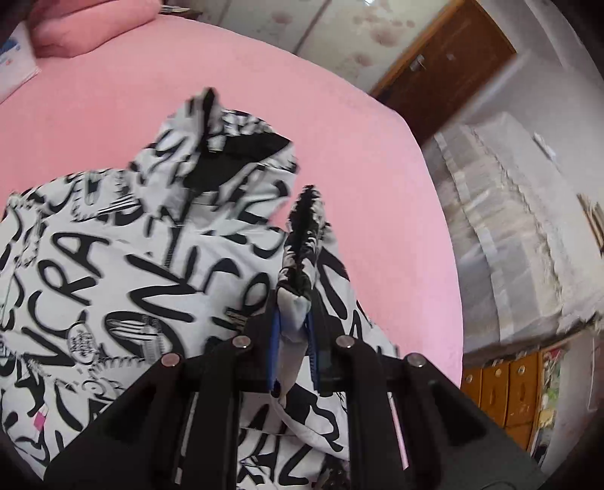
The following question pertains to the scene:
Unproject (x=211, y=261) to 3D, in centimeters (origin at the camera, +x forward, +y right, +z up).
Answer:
(28.5, -11.1, -1.8)

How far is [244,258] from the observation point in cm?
30.5

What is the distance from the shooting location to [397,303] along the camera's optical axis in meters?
0.386

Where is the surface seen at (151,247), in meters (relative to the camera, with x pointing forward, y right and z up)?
(0.257, -0.187, 0.000)

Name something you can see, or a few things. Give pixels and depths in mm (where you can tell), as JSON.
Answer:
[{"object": "pink bed", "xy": [132, 98], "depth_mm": 362}, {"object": "brown door", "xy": [441, 71]}]

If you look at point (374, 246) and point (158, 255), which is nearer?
point (158, 255)

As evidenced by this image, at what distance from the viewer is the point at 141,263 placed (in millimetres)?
243

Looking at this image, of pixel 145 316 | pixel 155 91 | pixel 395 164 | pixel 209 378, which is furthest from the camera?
pixel 395 164

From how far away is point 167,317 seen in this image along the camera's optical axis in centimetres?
23.2

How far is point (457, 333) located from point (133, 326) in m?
0.623

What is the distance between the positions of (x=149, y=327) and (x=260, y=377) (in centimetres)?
22.4

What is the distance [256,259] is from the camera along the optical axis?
311 millimetres

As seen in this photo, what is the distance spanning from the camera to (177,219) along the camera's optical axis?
0.933ft

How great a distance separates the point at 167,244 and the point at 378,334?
13.25 inches

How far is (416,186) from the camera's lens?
65.5cm

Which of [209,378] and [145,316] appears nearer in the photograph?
[209,378]

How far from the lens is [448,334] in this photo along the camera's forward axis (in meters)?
0.410

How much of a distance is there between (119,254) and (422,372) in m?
0.321
